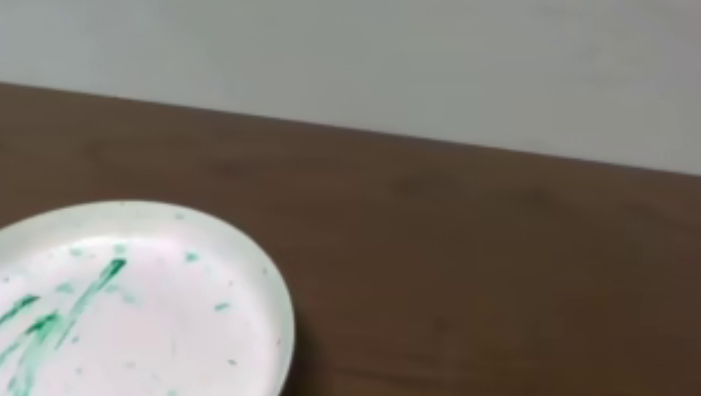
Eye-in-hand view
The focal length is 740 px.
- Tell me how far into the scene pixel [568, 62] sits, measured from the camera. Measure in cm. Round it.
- About 57 cm from the camera.
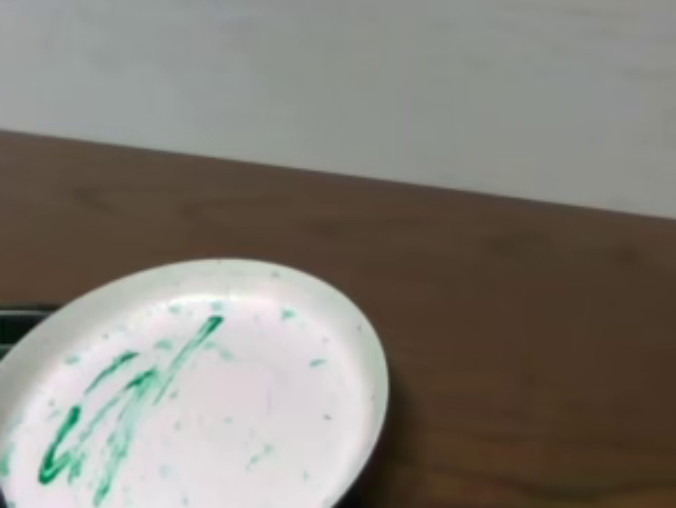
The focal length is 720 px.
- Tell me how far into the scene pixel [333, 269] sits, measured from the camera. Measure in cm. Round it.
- About 49 cm from the camera.
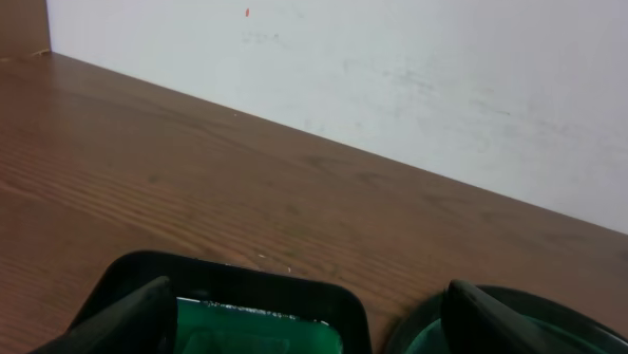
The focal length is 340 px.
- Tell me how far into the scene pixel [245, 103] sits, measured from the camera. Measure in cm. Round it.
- About 61 cm from the camera.
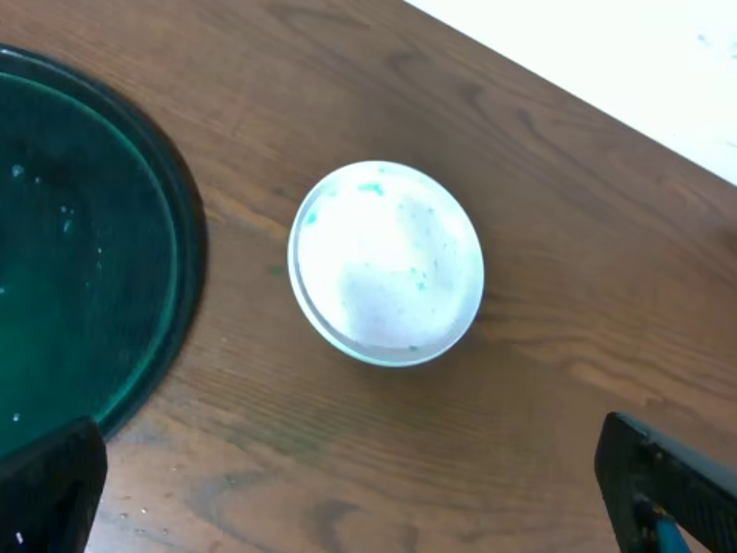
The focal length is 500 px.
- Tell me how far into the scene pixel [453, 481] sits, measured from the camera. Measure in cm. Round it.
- About 43 cm from the camera.
